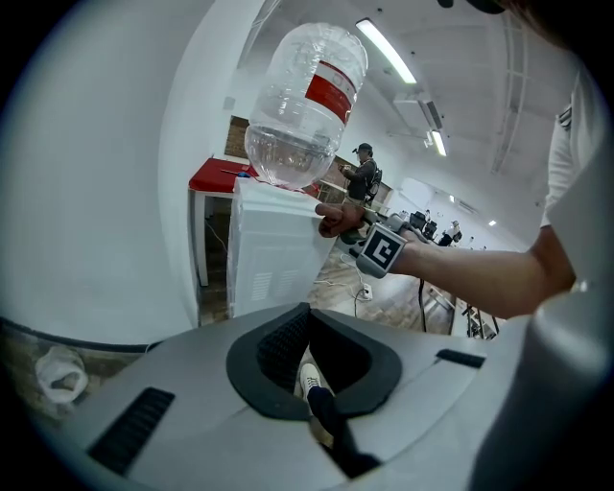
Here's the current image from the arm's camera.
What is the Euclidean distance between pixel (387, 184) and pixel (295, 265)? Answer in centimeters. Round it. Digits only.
504

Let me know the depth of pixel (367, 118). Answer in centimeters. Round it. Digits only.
259

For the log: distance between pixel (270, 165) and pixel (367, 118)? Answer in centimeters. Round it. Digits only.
381

